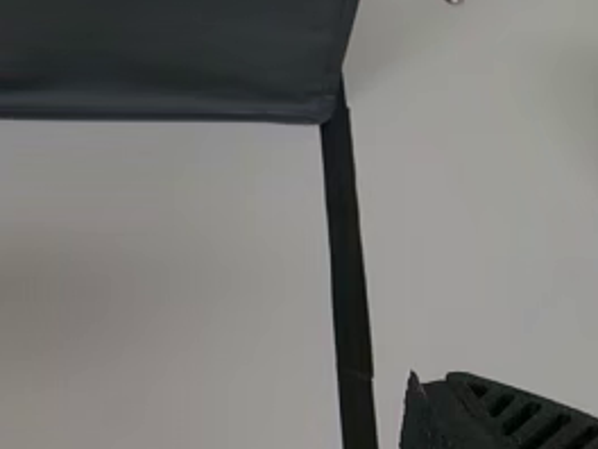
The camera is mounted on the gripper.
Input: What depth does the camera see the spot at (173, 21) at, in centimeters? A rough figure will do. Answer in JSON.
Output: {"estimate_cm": 50}
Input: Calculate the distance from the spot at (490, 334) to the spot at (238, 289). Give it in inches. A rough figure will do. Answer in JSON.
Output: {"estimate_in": 5}
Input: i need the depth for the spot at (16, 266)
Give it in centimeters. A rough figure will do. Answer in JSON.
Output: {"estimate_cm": 48}
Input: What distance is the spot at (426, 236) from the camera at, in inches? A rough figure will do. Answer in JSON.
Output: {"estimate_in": 21}
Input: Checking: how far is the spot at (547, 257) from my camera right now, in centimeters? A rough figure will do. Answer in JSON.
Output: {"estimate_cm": 53}
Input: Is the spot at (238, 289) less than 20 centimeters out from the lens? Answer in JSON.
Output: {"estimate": false}
